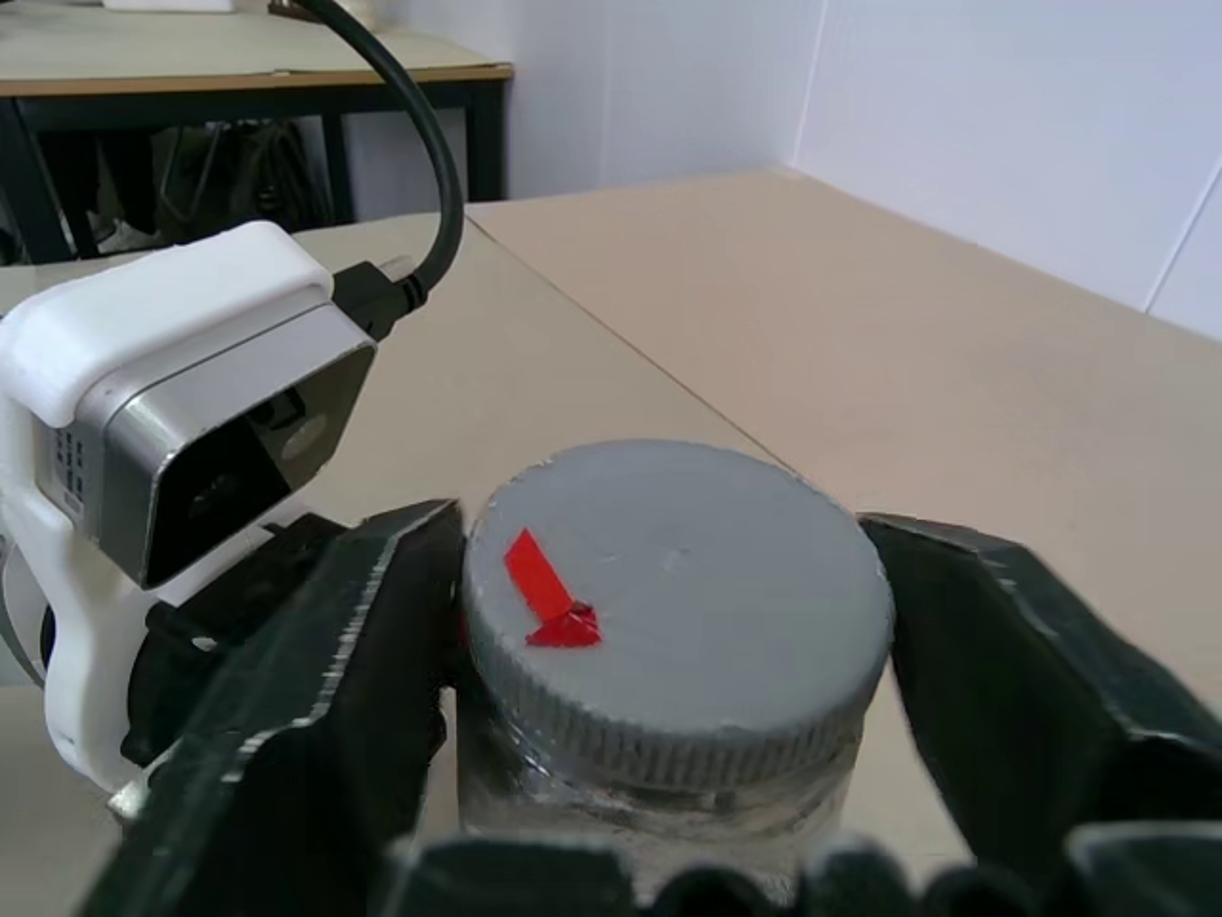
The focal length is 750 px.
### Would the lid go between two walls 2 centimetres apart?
No

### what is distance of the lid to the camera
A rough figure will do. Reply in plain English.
Measured from the camera, the lid is 8 centimetres away.

